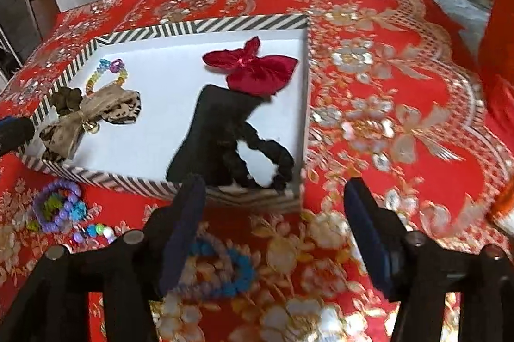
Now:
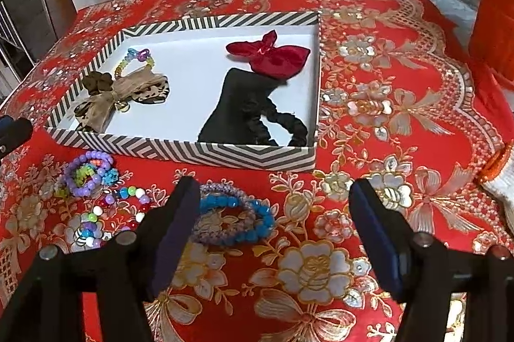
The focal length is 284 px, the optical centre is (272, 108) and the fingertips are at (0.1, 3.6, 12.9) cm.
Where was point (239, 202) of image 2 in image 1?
[214, 251]
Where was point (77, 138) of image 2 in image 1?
[44, 166]
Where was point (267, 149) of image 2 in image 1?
[244, 193]
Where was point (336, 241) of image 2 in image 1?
[326, 295]
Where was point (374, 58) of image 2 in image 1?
[372, 66]
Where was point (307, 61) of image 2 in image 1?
[294, 73]
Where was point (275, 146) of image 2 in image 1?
[253, 187]
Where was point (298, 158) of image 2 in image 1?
[282, 201]
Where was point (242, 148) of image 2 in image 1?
[214, 190]
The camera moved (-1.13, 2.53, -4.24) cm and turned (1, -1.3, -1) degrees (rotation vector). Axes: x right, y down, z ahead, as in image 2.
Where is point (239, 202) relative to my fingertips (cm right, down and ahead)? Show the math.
In image 1: (214, 251)
Lens distortion: too large to triangulate
Depth by eye ≈ 21.7 cm
Right of the camera ≈ -2.6 cm
Down from the camera ≈ 7.5 cm
Offset = (right, down, depth) − fingertips = (-2.6, 7.5, 21.7) − (0.1, 3.6, 12.9) = (-2.7, 3.9, 8.8) cm
Would closing now pinch that exact spot? no
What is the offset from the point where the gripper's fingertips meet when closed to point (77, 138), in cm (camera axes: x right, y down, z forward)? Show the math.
In image 1: (44, 166)
Lens distortion: too large to triangulate
Depth by eye ≈ 26.4 cm
Right of the camera ≈ -21.9 cm
Down from the camera ≈ 3.4 cm
Offset = (right, down, depth) − fingertips = (-21.9, 3.4, 26.4) − (0.1, 3.6, 12.9) = (-22.0, -0.2, 13.5) cm
Would closing now pinch that exact spot? no
